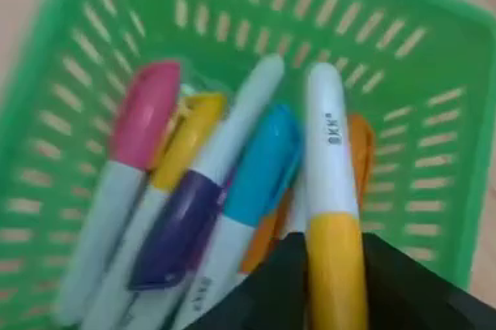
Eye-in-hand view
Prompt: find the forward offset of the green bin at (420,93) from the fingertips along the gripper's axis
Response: 4.4cm

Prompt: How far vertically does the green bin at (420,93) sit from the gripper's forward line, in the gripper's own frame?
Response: Up: 3.2cm

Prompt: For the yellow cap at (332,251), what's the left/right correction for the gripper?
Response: Left: 0.2cm

